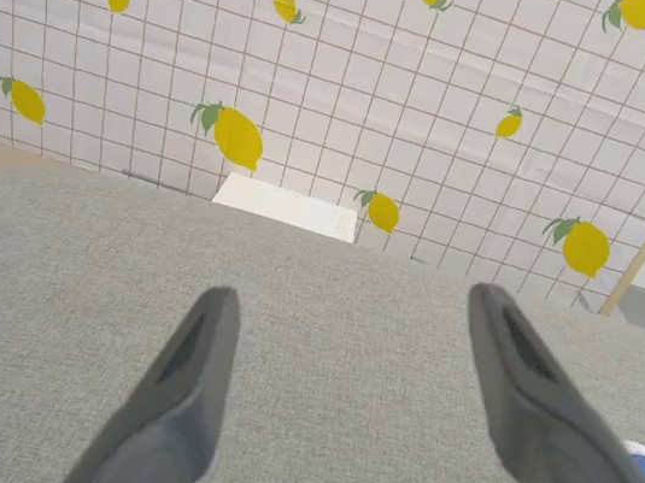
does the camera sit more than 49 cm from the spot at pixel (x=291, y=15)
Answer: yes
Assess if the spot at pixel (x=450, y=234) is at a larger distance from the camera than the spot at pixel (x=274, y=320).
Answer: yes
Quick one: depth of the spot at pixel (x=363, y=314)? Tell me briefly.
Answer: That's 36.3 cm.
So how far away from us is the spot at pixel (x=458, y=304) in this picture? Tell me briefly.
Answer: About 41.0 cm from the camera.
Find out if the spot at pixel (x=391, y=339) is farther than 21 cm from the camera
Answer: yes
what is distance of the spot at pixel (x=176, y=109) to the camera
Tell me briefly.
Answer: 90.7 cm, roughly.
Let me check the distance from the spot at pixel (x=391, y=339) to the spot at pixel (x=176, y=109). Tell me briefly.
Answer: Best guess: 67.1 cm.
